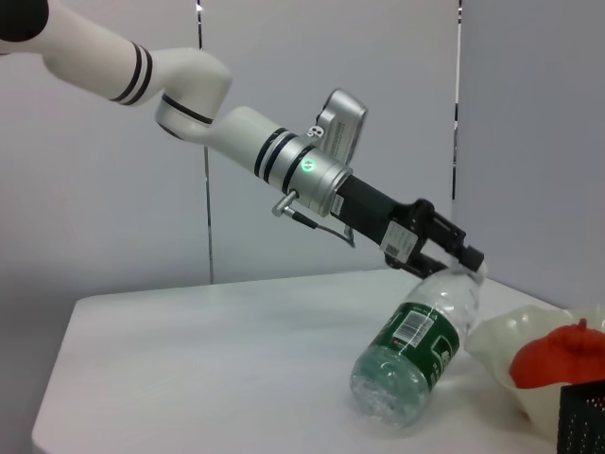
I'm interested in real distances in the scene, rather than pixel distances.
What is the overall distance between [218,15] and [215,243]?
334mm

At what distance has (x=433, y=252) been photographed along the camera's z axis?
0.966 metres

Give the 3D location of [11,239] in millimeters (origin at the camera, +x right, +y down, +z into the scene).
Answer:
(-414, 16, 805)

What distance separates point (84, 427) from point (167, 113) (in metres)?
0.285

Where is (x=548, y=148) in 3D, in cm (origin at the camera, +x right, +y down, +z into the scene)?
(30.8, -10.2, 74.1)

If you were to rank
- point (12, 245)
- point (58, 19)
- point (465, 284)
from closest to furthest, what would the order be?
point (58, 19) → point (465, 284) → point (12, 245)

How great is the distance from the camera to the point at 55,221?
2.682 feet

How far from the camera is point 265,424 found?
453mm

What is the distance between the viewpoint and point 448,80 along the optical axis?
92.6 centimetres

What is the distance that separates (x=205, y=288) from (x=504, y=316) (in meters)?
0.452

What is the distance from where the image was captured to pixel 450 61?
0.921 metres

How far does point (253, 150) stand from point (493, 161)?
453 millimetres

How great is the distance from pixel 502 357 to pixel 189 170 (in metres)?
0.543

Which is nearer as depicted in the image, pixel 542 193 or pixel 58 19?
pixel 58 19

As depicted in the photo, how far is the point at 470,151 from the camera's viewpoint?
907 mm

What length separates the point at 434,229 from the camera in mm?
499

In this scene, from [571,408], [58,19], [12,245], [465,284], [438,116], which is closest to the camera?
[571,408]

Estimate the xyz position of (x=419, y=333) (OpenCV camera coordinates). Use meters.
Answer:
(0.086, 0.082, 0.451)

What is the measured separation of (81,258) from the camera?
2.744 ft

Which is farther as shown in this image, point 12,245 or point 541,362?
point 12,245

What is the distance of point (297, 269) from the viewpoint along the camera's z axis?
92.6cm

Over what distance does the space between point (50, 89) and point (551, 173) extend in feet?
2.215

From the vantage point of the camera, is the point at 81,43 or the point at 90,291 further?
the point at 90,291
